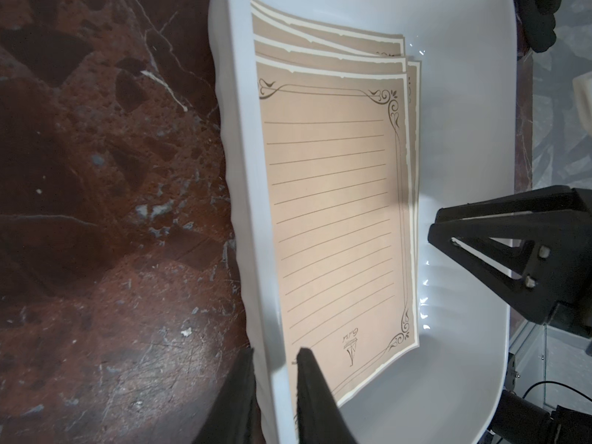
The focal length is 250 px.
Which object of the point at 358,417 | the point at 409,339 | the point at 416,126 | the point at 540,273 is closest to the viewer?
the point at 540,273

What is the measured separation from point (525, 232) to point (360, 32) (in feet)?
0.577

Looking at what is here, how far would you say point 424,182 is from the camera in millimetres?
259

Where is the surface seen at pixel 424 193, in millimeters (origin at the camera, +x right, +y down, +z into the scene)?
(127, -27, 261)

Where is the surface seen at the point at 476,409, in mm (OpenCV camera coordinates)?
(162, 159, 241)

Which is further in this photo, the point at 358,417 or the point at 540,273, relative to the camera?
the point at 358,417

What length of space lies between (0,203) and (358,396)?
0.279 metres

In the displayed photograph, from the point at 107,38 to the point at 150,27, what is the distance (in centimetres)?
2.2

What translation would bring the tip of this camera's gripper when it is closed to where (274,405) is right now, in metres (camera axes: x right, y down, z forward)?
(-0.001, 0.020, 0.005)

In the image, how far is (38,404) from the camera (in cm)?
10.8

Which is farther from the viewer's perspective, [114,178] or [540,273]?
[540,273]

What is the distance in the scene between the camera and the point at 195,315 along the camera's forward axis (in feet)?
0.489

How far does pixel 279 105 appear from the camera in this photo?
16.4 cm

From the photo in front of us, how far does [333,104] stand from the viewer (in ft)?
0.625

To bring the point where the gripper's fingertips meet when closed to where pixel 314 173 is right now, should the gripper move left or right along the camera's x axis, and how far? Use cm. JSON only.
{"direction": "right", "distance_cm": 2.1}

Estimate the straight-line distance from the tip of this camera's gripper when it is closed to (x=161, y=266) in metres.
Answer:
0.084

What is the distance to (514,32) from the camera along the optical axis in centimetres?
20.1

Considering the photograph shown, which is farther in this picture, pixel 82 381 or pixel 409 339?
pixel 409 339

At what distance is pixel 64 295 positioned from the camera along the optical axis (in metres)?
0.111

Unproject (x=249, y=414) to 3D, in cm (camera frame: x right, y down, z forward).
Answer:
(-1.4, 5.1, 7.0)

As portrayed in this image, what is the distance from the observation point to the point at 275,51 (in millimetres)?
159

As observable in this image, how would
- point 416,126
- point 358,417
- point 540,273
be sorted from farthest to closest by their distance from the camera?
point 416,126, point 358,417, point 540,273

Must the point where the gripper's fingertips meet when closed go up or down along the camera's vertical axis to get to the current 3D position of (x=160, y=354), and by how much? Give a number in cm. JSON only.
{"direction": "down", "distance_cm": 2.2}

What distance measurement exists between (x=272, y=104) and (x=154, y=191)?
0.088 m

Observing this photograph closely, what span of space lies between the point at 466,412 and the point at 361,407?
0.096 meters

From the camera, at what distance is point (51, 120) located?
4.09 inches

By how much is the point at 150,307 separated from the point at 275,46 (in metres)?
0.168
